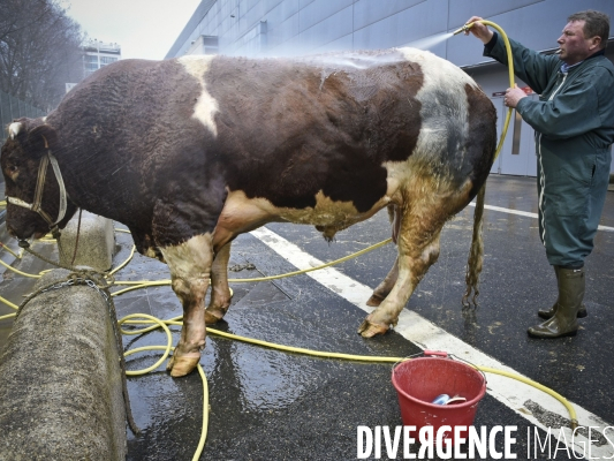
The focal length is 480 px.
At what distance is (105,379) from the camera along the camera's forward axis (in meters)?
2.02

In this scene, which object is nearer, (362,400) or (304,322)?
(362,400)

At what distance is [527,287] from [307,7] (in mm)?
24502

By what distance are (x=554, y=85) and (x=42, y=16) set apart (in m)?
20.9

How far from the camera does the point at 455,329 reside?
11.6ft

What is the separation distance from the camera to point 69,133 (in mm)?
2768

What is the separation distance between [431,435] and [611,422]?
0.98 metres

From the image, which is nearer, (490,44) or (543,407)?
(543,407)

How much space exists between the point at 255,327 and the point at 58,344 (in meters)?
1.73

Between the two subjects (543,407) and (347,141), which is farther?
(347,141)

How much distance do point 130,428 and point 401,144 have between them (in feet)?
7.39

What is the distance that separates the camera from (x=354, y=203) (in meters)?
3.20

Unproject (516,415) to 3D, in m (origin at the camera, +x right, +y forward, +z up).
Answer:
(1.08, 2.45, -0.95)

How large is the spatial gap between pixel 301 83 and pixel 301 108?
19 cm

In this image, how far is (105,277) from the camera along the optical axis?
3.19m

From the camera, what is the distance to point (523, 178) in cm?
1472

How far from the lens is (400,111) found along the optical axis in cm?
304

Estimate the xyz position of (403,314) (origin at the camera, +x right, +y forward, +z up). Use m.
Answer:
(0.78, 3.83, -0.67)

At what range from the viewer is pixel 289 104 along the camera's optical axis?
2.88 m

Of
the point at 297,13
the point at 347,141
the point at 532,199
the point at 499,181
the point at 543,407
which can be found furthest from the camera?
the point at 297,13

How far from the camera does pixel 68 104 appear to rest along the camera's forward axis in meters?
2.79

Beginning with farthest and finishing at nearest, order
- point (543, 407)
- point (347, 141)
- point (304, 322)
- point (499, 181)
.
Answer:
point (499, 181)
point (304, 322)
point (347, 141)
point (543, 407)

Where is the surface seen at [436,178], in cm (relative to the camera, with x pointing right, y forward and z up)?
(87, 321, 35)
